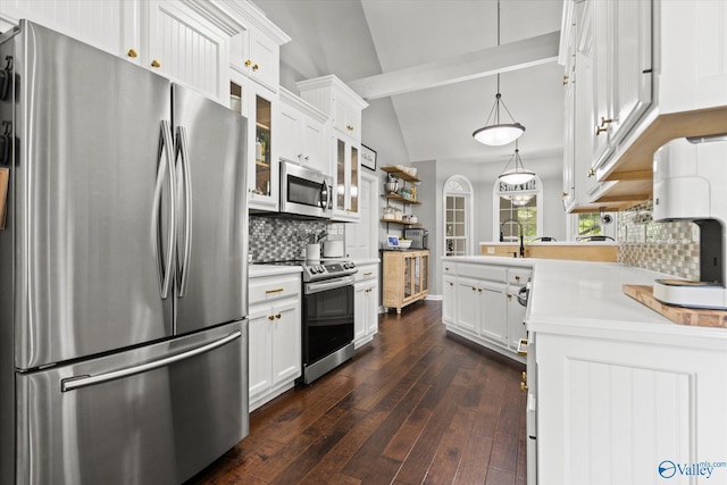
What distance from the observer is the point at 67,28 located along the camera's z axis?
1.42 meters

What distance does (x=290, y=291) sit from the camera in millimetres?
2576

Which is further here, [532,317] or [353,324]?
[353,324]

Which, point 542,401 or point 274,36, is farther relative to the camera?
point 274,36

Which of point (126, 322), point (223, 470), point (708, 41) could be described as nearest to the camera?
point (708, 41)

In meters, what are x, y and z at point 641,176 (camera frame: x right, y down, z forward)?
(1.18, -0.28, 1.53)

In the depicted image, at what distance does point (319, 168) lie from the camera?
11.6ft

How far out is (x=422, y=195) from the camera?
23.3 feet

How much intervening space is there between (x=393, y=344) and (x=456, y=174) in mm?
4475

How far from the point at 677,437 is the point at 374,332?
321 cm

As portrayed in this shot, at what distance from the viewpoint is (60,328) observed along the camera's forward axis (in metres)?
1.15

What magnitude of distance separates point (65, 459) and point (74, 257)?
65 cm

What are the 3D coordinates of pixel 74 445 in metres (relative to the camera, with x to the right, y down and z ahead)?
(-0.95, 0.67, 1.18)

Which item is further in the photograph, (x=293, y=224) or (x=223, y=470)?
(x=293, y=224)

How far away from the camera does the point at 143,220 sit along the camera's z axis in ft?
4.53

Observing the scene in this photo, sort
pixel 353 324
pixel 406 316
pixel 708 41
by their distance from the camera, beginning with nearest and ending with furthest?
pixel 708 41
pixel 353 324
pixel 406 316

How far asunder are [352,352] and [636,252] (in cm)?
234

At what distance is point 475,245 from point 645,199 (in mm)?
5317

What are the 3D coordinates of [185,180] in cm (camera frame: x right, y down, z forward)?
(-75, -26, 152)

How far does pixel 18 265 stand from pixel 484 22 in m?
5.62

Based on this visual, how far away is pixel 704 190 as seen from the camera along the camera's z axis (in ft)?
2.64

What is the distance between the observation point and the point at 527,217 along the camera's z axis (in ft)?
23.8

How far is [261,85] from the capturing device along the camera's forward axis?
2.74m
